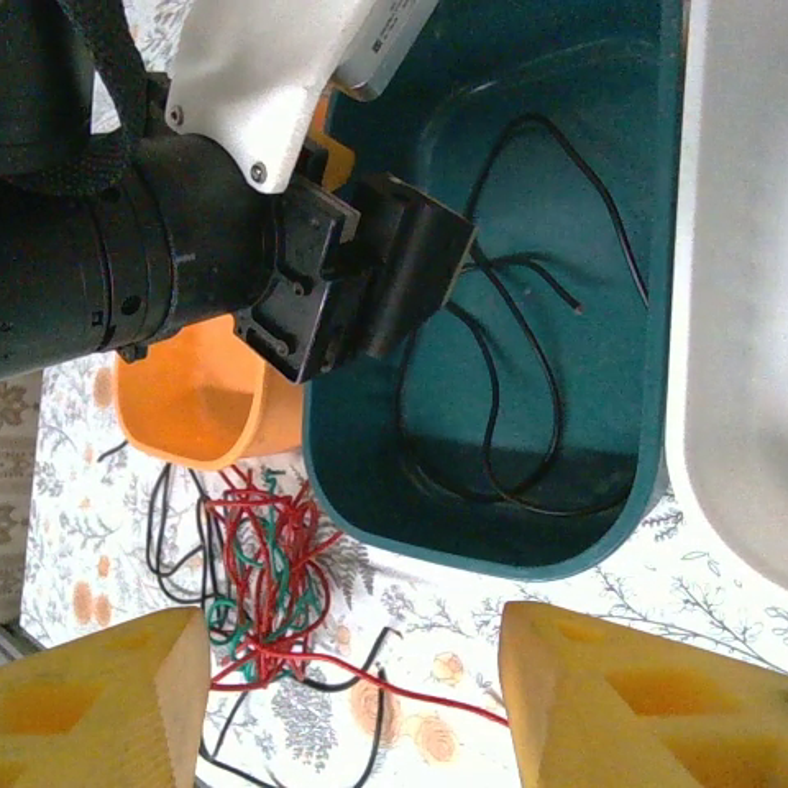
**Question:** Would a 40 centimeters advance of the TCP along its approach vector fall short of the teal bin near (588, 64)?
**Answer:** No.

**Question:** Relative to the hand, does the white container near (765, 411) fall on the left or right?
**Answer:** Right.

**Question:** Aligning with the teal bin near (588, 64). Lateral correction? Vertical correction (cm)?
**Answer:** Right by 11.0 centimeters, up by 8.5 centimeters.

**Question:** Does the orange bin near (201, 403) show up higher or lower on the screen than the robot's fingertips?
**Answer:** Higher.

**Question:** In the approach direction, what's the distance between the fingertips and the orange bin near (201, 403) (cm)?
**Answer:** 35.5 centimeters.

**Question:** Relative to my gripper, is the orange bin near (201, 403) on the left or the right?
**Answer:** Left.

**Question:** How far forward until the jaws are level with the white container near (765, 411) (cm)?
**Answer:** 13.8 centimeters.

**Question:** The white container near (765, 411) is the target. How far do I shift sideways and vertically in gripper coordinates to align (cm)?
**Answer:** Right by 15.4 centimeters, down by 3.3 centimeters.

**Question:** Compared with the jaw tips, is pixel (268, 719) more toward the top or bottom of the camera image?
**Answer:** Bottom.

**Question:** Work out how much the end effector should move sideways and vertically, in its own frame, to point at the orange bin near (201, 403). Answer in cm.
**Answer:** Left by 10.5 centimeters, down by 13.4 centimeters.

